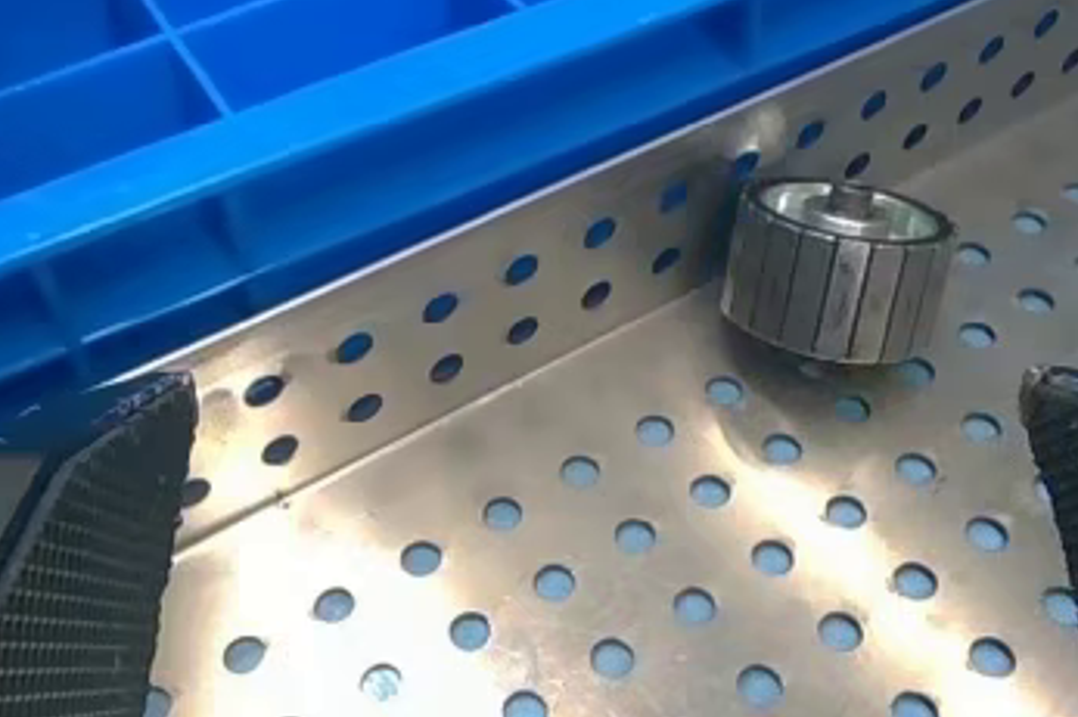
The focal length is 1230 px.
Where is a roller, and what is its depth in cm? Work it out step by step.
Position in the image: (837, 268)
Edge pixels: (727, 248), (940, 295)
Apparent size = sqrt((940 - 727)^2 + (295 - 248)^2) = 218 px
Actual size ≈ 3.6 cm
Depth = focal length * actual size / apparent size = 1230 * 3.6 / 218 = 20.3 cm
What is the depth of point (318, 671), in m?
0.19
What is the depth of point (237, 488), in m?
0.20
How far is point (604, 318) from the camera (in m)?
0.23
